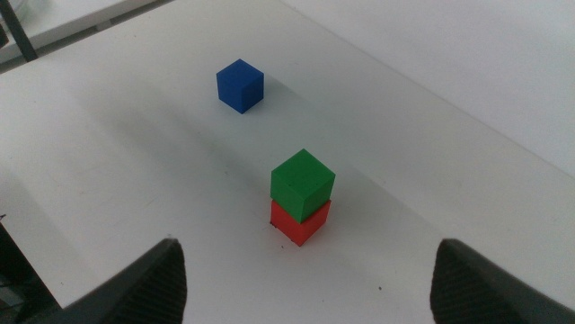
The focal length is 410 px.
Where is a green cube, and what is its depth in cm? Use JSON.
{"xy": [302, 178], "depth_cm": 42.8}
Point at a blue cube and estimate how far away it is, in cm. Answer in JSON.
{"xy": [240, 77], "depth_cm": 59.6}
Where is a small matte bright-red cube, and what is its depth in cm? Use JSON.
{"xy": [298, 230], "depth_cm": 47.4}
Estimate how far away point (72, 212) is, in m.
0.508
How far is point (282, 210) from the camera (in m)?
0.469
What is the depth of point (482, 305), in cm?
9.2
